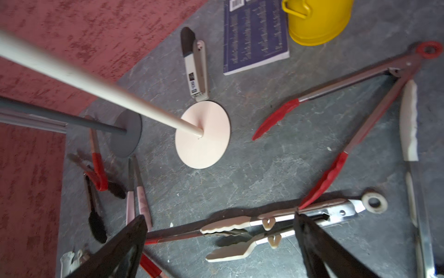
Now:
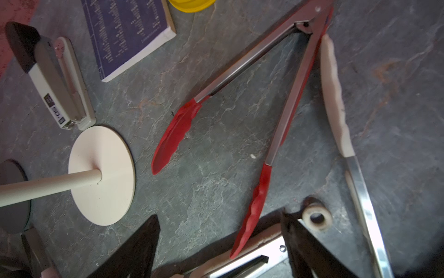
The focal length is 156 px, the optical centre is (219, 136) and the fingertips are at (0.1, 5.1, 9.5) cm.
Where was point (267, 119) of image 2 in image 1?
[347, 126]
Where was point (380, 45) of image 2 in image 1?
out of view
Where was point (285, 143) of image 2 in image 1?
[360, 144]
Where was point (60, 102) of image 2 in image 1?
[197, 79]
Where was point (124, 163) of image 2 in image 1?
[224, 130]
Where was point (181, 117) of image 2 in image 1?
[289, 106]
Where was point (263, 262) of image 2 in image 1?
[323, 219]
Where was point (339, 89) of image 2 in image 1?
[415, 114]
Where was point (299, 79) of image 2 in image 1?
[383, 104]
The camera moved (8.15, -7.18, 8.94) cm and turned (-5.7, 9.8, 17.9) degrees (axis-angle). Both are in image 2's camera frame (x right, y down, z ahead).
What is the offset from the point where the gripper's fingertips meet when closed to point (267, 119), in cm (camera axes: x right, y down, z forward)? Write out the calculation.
Same point in image 1: (347, 126)
Lens distortion: small
Without the rotation = (347, 126) rotated by (5.7, -9.8, -17.9) degrees = (300, 81)
Parallax in y = 81 - 119 = -38 px
Pixels from centre = 81 - 136 = -55 px
Depth = (focal length * move down - pixels from centre * move ahead) / parallax = (156 * (-7.18) - (-55) * 8.94) / (-38) = (-1120.08 - (-491.7)) / (-38) = -628.38 / (-38) = 16.5 cm
Right of the camera: about 5.1 cm
Down from the camera: about -1.6 cm
Offset = (right, down, depth) - fingertips = (5.1, -1.6, 16.5) - (0.1, 5.1, 9.5) = (5.0, -6.7, 7.0) cm
Between the fingers? no
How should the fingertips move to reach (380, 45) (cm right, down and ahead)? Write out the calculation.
Same point in image 1: out of view, so can't triangulate
Depth: about 13.2 cm
Right of the camera: about 13.8 cm
Down from the camera: about -7.2 cm
Offset = (right, down, depth) - fingertips = (13.8, -7.2, 13.2) - (0.1, 5.1, 9.5) = (13.7, -12.3, 3.7) cm
Between the fingers? no
